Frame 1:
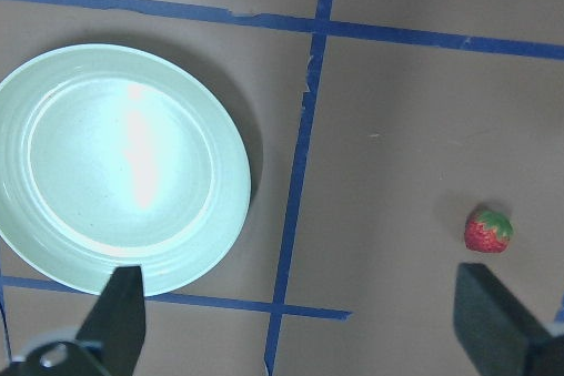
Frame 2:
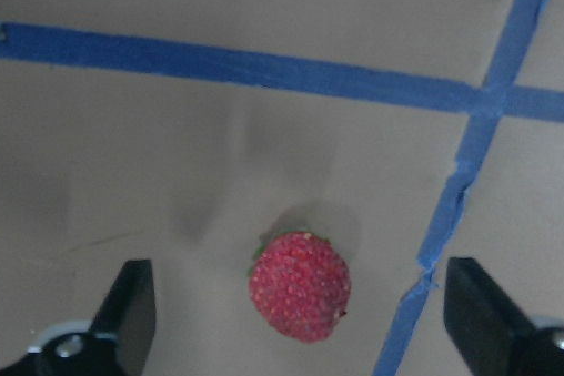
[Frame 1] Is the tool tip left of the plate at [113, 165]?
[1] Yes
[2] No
2

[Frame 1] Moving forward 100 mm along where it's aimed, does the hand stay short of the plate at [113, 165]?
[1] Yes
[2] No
1

